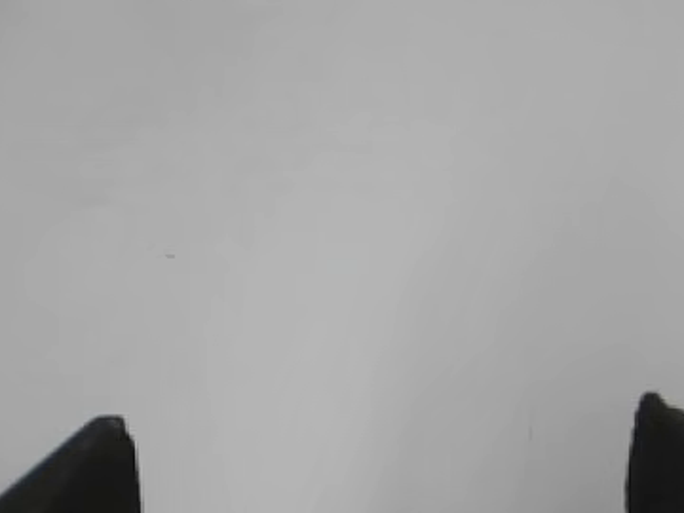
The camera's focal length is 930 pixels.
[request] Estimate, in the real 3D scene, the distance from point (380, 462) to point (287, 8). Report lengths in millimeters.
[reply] 265 millimeters.
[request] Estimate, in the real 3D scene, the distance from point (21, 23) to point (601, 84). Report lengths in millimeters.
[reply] 308 millimeters.
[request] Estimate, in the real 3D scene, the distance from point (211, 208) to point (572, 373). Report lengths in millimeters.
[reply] 181 millimeters.
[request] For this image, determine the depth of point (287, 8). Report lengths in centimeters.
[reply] 51.0 centimeters.
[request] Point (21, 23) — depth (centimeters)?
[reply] 51.4 centimeters.
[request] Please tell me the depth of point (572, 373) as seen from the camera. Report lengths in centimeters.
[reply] 37.7 centimeters.
